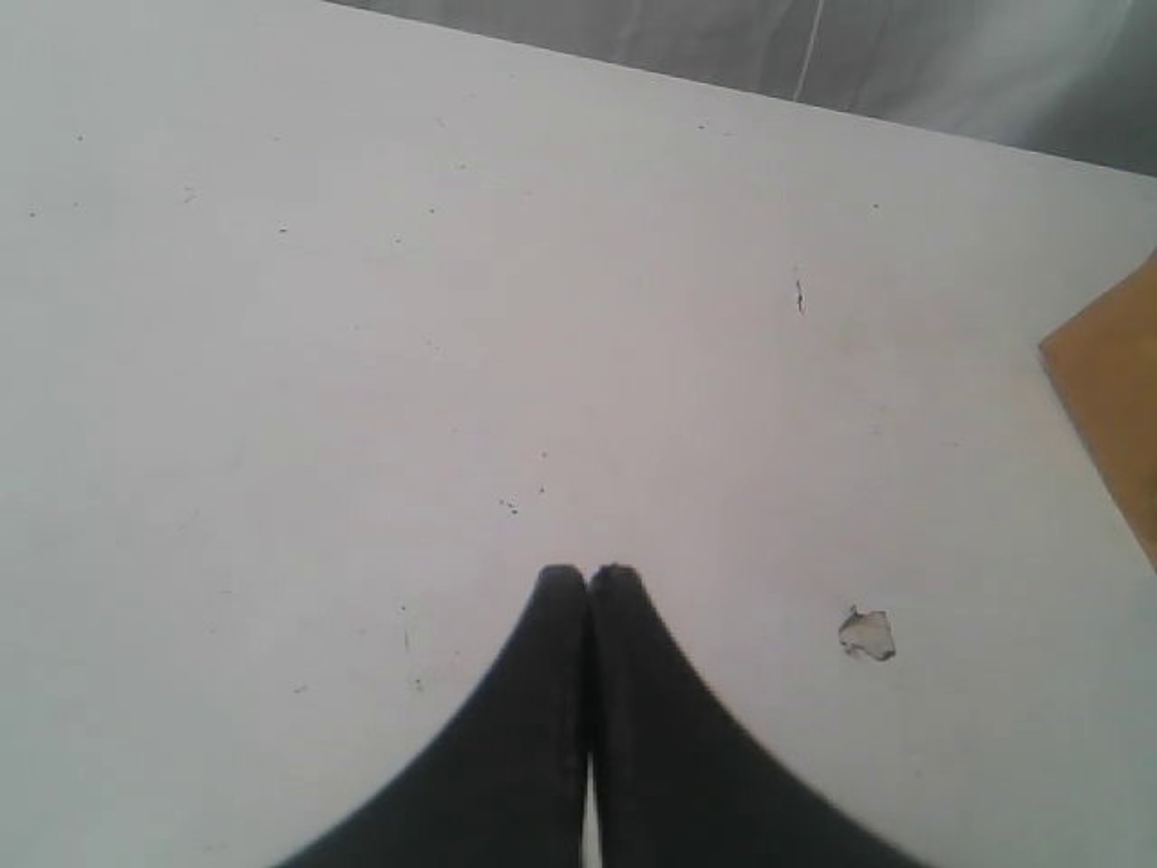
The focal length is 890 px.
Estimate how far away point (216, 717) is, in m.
0.272
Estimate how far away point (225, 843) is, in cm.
24.7
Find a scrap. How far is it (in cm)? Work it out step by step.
Pixel: (866, 635)
Endpoints: (840, 628), (893, 638)
Span in pixels = sqrt((893 - 840)^2 + (638 - 628)^2) = 54 px
Real span ≈ 2.0 cm
Distance from the camera = focal length * real span / span in pixels = 890 * 2.0 / 54 = 33.0 cm
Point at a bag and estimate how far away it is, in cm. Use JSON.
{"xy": [1114, 389], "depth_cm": 40.0}
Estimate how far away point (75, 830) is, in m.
0.243
